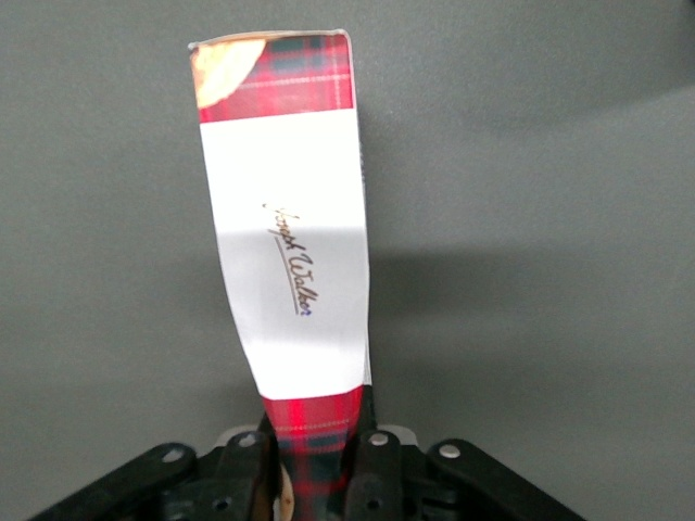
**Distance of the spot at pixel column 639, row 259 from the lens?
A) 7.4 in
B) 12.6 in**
A

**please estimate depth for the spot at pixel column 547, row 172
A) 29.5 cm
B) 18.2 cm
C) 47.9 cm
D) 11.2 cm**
B

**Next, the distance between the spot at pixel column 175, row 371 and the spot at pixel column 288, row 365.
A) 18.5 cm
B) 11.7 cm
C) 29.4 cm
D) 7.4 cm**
B

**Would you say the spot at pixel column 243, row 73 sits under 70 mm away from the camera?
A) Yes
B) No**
B

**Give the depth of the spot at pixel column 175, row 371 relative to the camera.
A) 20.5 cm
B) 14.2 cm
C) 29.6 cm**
A

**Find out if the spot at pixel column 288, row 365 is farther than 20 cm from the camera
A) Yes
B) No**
B

